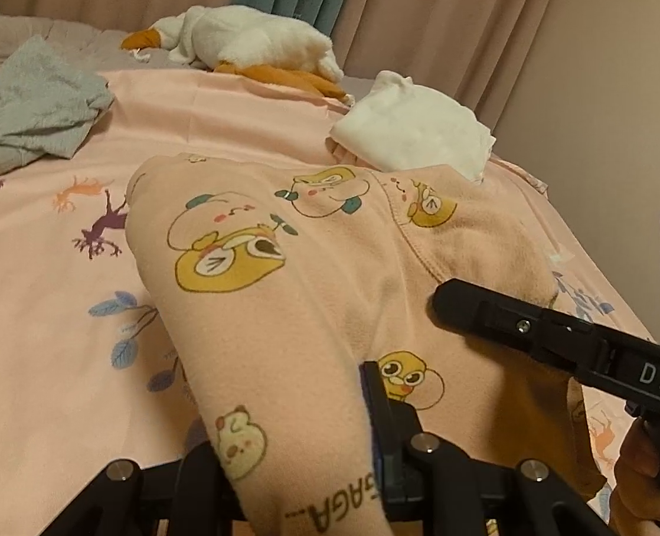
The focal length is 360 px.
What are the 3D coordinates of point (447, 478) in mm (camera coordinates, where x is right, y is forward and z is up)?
(25, 64, -44)

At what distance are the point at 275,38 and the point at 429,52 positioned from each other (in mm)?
877

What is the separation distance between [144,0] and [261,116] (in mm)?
908

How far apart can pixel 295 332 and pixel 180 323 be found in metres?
0.030

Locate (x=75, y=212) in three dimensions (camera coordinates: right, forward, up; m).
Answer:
(-0.253, 0.293, 0.058)

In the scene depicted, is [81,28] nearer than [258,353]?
No

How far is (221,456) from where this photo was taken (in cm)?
6.7

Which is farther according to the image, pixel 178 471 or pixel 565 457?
pixel 565 457

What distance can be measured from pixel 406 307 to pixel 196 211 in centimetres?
8.8

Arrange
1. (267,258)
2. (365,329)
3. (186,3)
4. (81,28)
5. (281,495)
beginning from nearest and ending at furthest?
1. (281,495)
2. (267,258)
3. (365,329)
4. (81,28)
5. (186,3)

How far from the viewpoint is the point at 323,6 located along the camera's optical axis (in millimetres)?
1041

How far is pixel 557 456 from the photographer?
0.343ft

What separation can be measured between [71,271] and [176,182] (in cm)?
19.3

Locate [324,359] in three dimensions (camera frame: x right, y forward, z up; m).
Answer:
(-0.001, 0.080, -0.021)

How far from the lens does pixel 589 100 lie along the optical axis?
1044 millimetres

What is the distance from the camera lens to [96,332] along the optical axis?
20.7 cm

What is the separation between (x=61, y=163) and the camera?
0.350m

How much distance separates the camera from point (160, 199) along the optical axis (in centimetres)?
11.6

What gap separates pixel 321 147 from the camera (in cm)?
56.7

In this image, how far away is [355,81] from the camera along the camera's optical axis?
117.2cm

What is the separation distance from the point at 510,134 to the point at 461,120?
1129 millimetres

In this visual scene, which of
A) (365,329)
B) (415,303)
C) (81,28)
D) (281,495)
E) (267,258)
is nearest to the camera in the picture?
(281,495)

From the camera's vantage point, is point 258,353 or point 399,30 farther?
point 399,30
